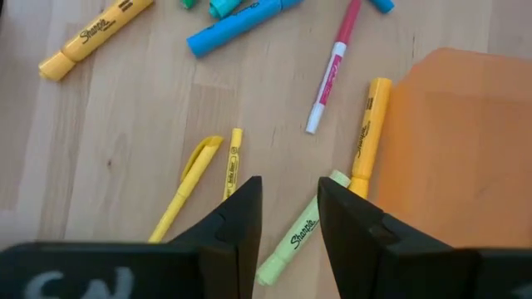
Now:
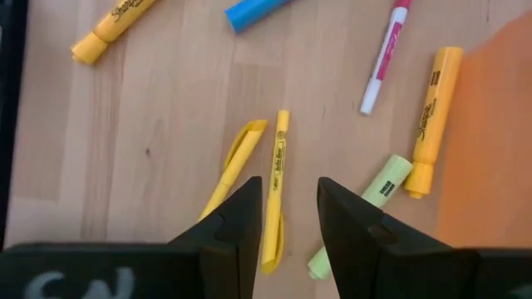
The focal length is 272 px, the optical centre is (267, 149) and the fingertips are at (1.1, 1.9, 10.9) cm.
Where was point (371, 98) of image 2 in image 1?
[316, 119]
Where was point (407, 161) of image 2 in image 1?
[346, 176]
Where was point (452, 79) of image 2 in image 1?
[383, 105]
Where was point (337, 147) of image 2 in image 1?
[285, 163]
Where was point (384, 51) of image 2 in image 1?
[326, 79]
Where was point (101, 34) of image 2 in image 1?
[69, 54]
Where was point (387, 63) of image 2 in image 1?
[329, 89]
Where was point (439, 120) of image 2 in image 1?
[373, 140]
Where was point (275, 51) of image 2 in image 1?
[232, 76]
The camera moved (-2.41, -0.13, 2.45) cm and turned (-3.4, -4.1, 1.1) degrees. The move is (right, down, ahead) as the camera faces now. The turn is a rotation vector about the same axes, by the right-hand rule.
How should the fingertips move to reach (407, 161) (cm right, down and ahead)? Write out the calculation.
Same point in image 1: (346, 176)
Lens distortion: small
Without the rotation = (346, 176) rotated by (3.4, 4.1, -1.1) degrees = (368, 158)
Disparity in x = 368 - 407 = -39 px
Pixels from centre = 368 - 267 = 101 px
Depth = (focal length · move right - pixels from centre · move ahead) / disparity = (272 · (-2.41) - 101 · 2.45) / (-39) = (-655.52 - 247.45) / (-39) = -902.97 / (-39) = 23.2 cm
Right of the camera ≈ 12.1 cm
Down from the camera ≈ 1.1 cm
From the fingertips = (right, down, depth) - fingertips = (12.1, 1.1, 23.2) - (1.1, 1.9, 10.9) = (11.0, -0.8, 12.3) cm
Between the fingers? no
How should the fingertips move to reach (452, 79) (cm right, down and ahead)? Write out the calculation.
Same point in image 1: (383, 105)
Lens distortion: small
Without the rotation = (383, 105) rotated by (3.4, 4.1, -1.1) degrees = (407, 84)
Disparity in x = 407 - 452 = -45 px
Pixels from centre = 407 - 267 = 140 px
Depth = (focal length · move right - pixels from centre · move ahead) / disparity = (272 · (-2.41) - 140 · 2.45) / (-45) = (-655.52 - 343) / (-45) = -998.52 / (-45) = 22.2 cm
Right of the camera ≈ 15.3 cm
Down from the camera ≈ -5.8 cm
From the fingertips = (right, down, depth) - fingertips = (15.3, -5.8, 22.2) - (1.1, 1.9, 10.9) = (14.2, -7.7, 11.3) cm
Between the fingers? no
